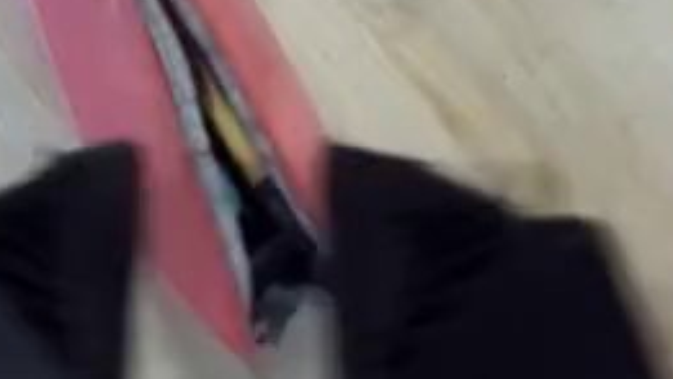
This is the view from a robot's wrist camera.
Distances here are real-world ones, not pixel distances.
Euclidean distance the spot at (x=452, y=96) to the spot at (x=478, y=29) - 33mm
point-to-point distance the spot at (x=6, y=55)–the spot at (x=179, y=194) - 118mm
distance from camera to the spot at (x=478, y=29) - 437mm
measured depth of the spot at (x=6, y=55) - 408mm
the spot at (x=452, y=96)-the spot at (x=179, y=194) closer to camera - The spot at (x=179, y=194)
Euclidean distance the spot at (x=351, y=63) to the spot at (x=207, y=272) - 119mm
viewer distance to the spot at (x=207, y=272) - 380mm
